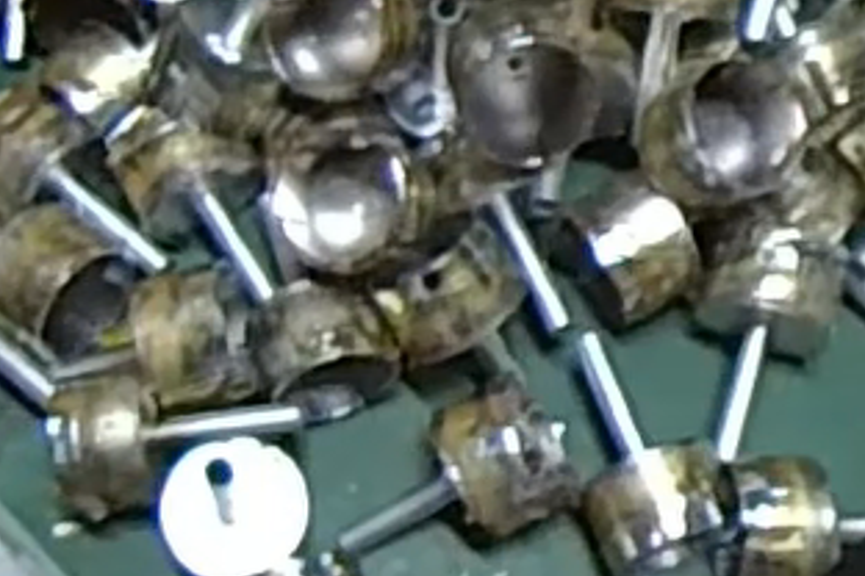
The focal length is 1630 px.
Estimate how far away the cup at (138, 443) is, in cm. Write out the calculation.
Opposite edges: (54, 477), (297, 409)
Physical span ≈ 11.3 cm
Span in pixels = √((297 − 54)² + (477 − 409)²) = 252 px
Depth = focal length × physical span ÷ span in pixels = 1630 × 11.3 ÷ 252 = 73.1 cm
